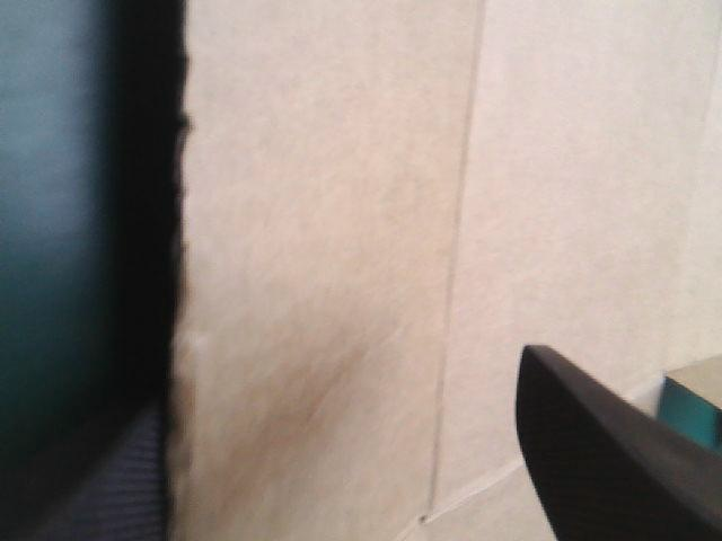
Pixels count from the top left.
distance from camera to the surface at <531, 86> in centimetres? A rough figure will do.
18
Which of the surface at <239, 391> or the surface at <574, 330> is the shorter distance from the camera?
surface at <239, 391>
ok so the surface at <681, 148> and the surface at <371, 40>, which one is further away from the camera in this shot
surface at <681, 148>
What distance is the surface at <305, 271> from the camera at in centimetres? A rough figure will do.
13
